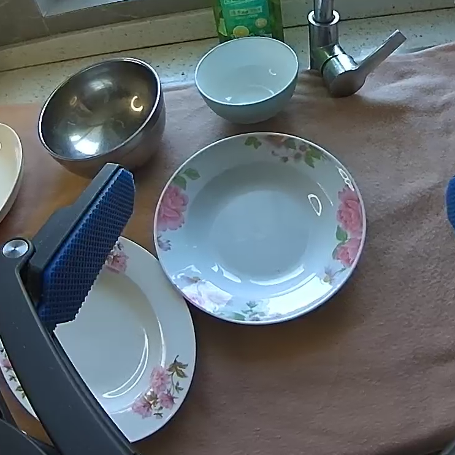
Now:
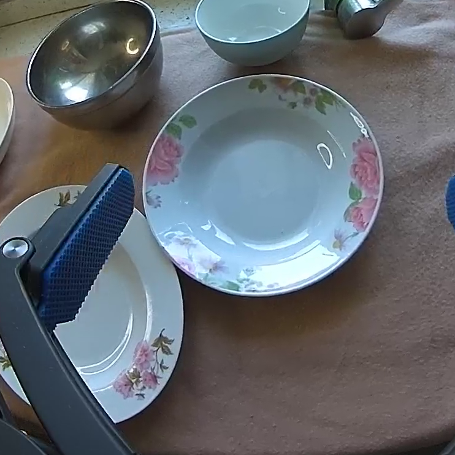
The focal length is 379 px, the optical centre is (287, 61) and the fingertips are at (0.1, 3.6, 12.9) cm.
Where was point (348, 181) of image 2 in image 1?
[335, 225]
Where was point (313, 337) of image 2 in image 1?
[309, 358]
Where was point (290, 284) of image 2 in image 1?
[288, 313]
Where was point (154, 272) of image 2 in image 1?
[166, 306]
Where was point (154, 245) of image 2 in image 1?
[166, 283]
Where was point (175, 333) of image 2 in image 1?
[189, 359]
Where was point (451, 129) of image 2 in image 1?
[424, 176]
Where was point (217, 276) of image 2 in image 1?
[224, 309]
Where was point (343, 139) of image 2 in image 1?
[329, 189]
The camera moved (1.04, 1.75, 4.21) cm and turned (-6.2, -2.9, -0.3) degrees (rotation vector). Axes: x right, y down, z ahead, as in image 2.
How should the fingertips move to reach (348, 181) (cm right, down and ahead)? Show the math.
In image 1: (335, 225)
Lens distortion: too large to triangulate
Depth by eye ≈ 26.7 cm
Right of the camera ≈ 4.5 cm
Down from the camera ≈ 8.8 cm
From the fingertips = (right, down, depth) − fingertips = (4.5, 8.8, 26.7) − (0.1, 3.6, 12.9) = (4.4, 5.2, 13.8) cm
Between the fingers? no
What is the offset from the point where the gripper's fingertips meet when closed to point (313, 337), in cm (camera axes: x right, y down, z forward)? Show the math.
In image 1: (309, 358)
Lens distortion: too large to triangulate
Depth by eye ≈ 20.6 cm
Right of the camera ≈ 1.7 cm
Down from the camera ≈ 18.7 cm
From the fingertips = (right, down, depth) − fingertips = (1.7, 18.7, 20.6) − (0.1, 3.6, 12.9) = (1.6, 15.1, 7.7) cm
Between the fingers? no
